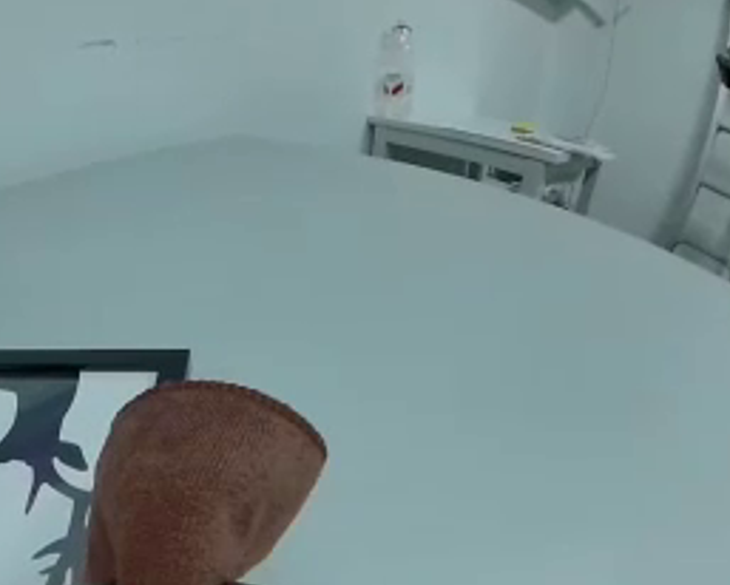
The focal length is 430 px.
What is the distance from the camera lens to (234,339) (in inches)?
9.63

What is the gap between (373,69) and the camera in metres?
1.329

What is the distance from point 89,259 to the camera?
0.319 metres

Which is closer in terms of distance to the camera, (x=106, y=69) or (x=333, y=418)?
(x=333, y=418)

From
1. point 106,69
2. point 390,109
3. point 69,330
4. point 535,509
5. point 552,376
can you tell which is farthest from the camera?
point 390,109

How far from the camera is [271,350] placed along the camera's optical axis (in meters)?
0.242

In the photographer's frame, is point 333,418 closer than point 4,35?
Yes

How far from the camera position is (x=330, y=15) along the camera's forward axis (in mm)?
1134

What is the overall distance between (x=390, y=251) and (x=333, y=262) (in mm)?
63

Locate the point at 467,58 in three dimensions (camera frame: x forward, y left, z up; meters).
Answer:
(1.730, -0.439, 0.902)

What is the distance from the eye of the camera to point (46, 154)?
0.657 meters

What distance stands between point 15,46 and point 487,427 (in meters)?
0.887

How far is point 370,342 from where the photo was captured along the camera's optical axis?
26.9 centimetres

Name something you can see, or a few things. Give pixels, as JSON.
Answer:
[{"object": "cloth", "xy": [200, 487]}]

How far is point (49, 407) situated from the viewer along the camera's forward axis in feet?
0.533

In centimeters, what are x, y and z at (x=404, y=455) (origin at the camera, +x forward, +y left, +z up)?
(19.3, -2.1, -7.2)

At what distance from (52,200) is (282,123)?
0.728 m

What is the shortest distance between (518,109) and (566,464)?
2365 millimetres
